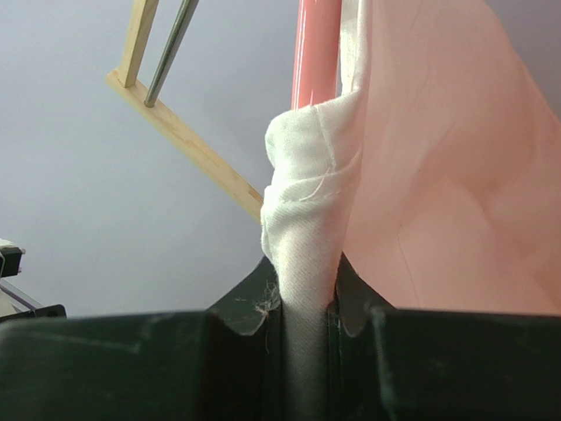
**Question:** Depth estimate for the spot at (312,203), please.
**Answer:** Its depth is about 0.085 m.

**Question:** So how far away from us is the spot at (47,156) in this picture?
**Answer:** I'd estimate 0.589 m.

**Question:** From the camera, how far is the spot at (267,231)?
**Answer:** The camera is 0.091 m from the spot at (267,231).

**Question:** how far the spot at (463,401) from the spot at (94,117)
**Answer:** 0.613 m

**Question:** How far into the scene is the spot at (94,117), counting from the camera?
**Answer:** That's 0.555 m.

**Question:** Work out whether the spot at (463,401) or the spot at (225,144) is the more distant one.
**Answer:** The spot at (225,144) is the more distant one.

